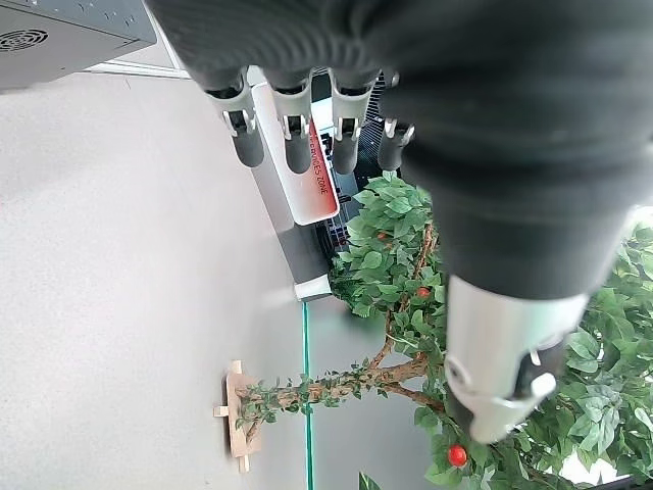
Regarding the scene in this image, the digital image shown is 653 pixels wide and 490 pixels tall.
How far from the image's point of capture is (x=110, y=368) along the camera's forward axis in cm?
72.5

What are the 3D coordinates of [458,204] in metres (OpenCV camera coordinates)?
(0.025, -0.012, 0.064)

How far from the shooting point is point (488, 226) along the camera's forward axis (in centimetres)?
6.1

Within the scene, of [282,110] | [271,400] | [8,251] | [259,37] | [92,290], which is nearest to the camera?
[259,37]

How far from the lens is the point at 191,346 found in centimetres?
98.5

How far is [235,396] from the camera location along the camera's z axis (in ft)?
3.245

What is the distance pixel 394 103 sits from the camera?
0.066 m

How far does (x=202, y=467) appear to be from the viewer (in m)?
0.825

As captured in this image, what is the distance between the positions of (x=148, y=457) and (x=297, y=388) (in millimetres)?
422

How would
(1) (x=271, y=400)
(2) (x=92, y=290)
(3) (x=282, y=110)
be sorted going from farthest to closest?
(1) (x=271, y=400)
(2) (x=92, y=290)
(3) (x=282, y=110)

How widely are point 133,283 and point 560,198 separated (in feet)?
3.314

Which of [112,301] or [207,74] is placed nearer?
[207,74]

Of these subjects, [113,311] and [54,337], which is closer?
[54,337]

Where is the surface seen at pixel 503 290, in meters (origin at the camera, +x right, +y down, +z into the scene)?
(0.035, 0.005, 0.066)

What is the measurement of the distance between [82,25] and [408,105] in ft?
2.455

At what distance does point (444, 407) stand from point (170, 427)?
2.341ft

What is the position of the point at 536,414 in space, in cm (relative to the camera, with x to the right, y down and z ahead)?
(46.9, 34.8, 74.7)

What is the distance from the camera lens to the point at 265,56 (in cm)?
7.2

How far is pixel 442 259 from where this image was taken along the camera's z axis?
0.248 feet

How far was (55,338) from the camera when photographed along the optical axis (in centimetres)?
64.7

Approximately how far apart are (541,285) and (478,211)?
0.019 metres

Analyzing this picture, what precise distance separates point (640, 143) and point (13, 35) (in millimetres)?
749

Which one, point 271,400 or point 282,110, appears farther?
point 271,400
